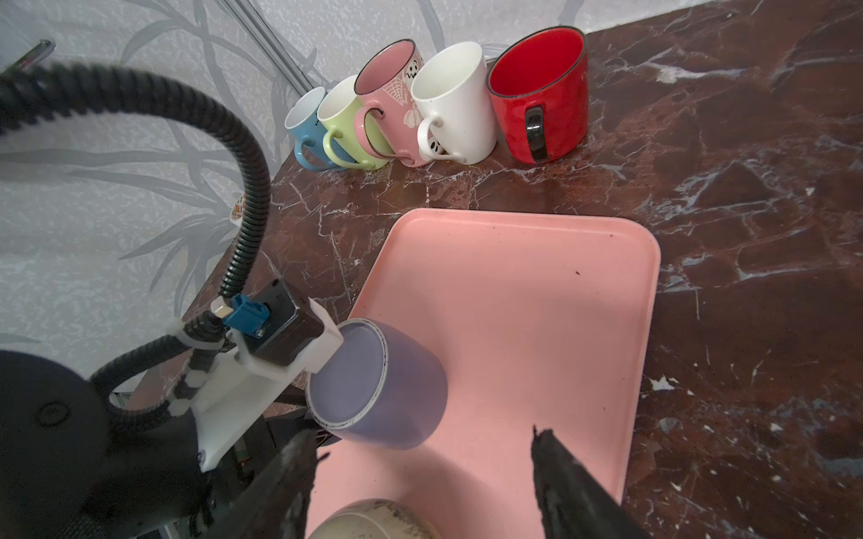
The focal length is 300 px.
* **Own-frame vertical gripper shift toward the red mug at (537, 75):** up
* **the pink mug at (397, 115) left/right from fingers (cm; positive means right):** -2
* **the tray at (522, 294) left/right from fingers (cm; count right as positive):** +10
* **wrist cam up-down from the gripper's centerline to the pink mug at (397, 115) (cm; count down as positive):** -8
* **TCP to the red mug at (537, 75) along tool axis (cm):** 31
* **the red mug at (537, 75) left/right of gripper:** right
* **the tray depth from viewpoint (cm):** 27
